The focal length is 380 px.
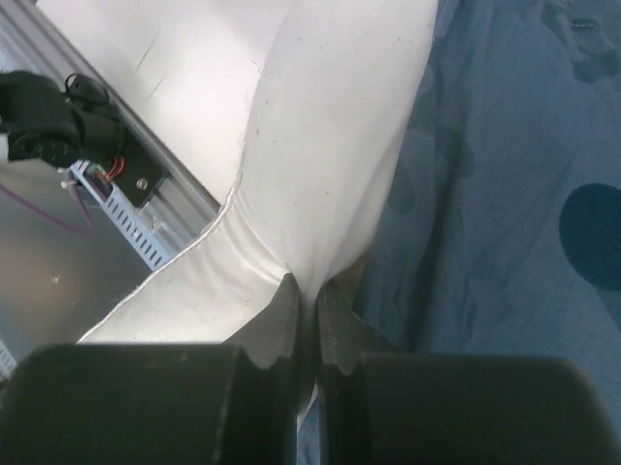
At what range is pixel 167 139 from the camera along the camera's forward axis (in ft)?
1.578

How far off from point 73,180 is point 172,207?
17.9 centimetres

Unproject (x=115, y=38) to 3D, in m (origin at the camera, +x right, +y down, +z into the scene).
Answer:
(-0.263, -0.263, 0.490)

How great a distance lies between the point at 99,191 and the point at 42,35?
9.37 inches

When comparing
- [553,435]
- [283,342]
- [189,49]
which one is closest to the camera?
[553,435]

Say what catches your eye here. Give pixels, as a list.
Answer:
- pillowcase (505, 194)

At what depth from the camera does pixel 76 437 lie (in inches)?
1.10

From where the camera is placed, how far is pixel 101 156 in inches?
18.65

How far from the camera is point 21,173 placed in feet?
1.898

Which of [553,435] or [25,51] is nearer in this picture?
[553,435]

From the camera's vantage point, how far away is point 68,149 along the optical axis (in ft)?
1.375

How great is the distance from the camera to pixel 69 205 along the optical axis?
54.9cm

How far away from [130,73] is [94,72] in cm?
6.5

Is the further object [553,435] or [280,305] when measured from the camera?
[280,305]

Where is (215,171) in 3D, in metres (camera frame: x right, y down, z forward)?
(-0.121, -0.080, 0.464)

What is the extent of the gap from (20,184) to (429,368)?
0.730m

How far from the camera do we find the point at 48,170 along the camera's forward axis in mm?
555

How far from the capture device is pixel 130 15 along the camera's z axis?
0.480 meters
